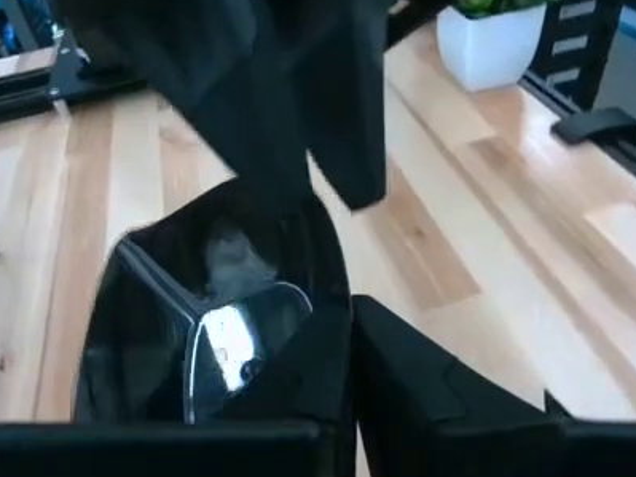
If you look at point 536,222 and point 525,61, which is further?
point 525,61

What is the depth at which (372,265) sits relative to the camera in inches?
12.69

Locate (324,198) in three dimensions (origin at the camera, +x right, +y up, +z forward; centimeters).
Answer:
(0.4, 2.9, 37.5)

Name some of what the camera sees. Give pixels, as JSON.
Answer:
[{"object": "glossy black plate", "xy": [214, 337]}]

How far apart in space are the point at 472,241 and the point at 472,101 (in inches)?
6.81

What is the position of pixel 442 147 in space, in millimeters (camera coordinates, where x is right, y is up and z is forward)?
(96, 71, 403)

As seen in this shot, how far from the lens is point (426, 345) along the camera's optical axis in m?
0.081

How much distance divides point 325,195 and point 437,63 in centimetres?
22.0

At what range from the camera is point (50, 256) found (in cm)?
36.3

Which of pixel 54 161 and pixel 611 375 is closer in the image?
pixel 611 375

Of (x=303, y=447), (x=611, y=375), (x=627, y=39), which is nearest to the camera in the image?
(x=303, y=447)

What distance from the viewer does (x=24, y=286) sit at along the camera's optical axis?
344mm

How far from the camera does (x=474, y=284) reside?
0.994 ft

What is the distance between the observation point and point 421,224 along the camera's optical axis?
0.345 m

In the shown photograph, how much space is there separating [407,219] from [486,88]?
18.3 centimetres

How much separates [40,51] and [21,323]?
47.0 cm

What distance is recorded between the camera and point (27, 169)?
0.451 m

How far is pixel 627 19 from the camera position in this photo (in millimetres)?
2440
